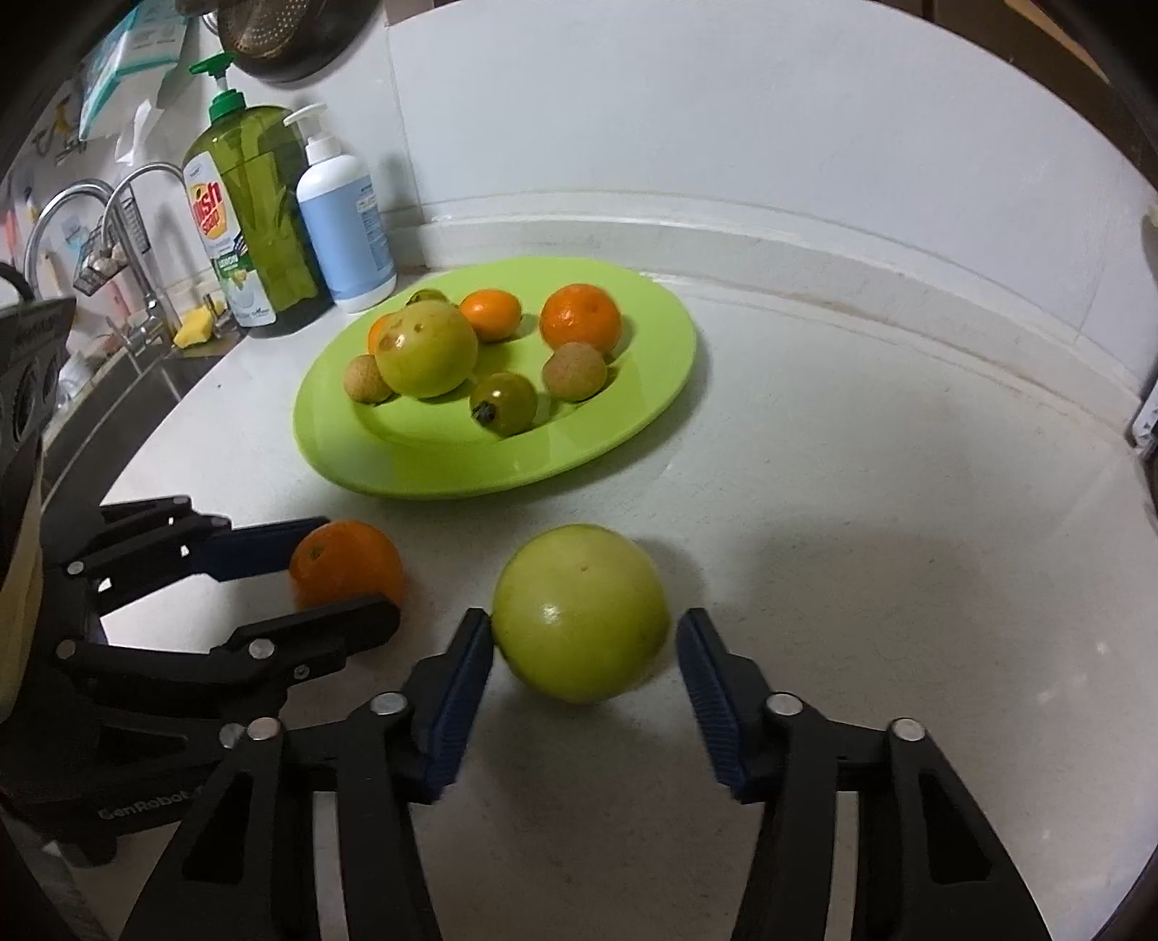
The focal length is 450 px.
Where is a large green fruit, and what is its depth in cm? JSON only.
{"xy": [580, 619], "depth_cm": 9.9}
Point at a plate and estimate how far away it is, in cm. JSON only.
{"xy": [412, 449], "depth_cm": 18.4}
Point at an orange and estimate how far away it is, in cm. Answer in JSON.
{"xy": [580, 312], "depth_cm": 19.8}
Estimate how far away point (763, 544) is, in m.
0.155
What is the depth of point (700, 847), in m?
0.093
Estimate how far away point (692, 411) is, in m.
0.202
